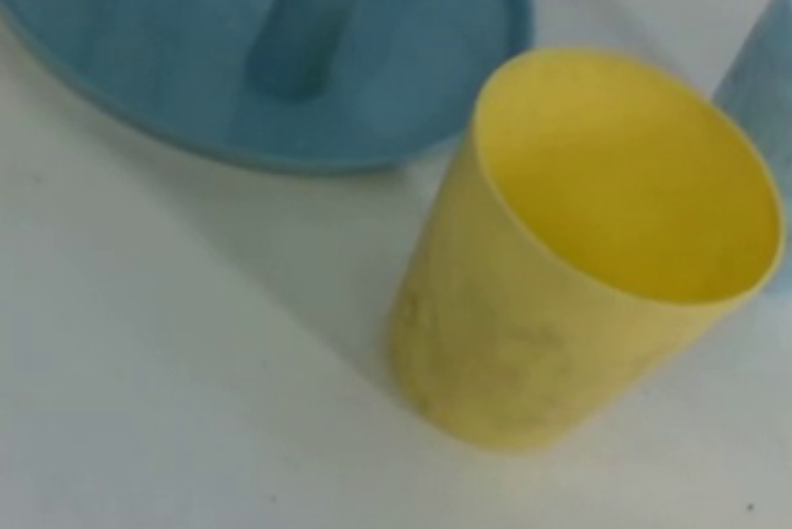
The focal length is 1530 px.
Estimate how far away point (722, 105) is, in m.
0.445
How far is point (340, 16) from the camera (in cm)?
43.6
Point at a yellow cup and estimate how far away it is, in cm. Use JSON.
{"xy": [606, 221], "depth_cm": 40.2}
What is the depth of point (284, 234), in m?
0.430
